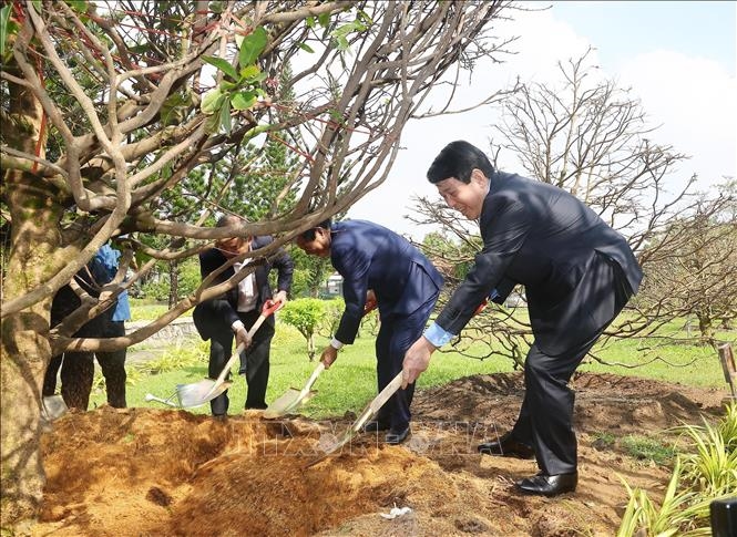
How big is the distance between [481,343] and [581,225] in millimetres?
11952

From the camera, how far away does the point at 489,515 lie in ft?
9.16

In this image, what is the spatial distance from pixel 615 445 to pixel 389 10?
3.43 metres

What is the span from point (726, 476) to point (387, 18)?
293 centimetres

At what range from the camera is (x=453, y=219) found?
608 cm

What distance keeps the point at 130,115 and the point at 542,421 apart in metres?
2.55

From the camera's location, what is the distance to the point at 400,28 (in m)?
2.34

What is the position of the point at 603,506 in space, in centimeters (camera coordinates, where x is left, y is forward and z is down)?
(-114, 300, 116)

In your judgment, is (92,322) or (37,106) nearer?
(37,106)

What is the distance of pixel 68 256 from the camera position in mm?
2705

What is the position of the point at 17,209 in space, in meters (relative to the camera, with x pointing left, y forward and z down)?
(1.50, 2.62, -0.25)

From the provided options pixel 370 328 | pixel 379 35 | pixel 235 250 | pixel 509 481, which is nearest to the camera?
pixel 379 35

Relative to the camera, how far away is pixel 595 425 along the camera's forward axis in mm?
4852

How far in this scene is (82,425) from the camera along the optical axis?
3576mm

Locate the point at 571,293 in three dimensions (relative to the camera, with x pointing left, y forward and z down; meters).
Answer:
(-1.06, 3.21, 0.13)

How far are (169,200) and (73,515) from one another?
1935 millimetres

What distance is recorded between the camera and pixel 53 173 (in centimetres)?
263

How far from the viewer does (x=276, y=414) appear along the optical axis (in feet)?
13.1

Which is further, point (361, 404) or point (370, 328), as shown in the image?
point (370, 328)

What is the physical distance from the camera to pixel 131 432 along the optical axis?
3.58 meters

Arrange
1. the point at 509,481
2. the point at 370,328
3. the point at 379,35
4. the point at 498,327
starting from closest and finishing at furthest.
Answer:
the point at 379,35 < the point at 509,481 < the point at 498,327 < the point at 370,328

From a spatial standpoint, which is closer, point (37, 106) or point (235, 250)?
point (37, 106)

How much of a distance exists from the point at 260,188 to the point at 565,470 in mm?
25876
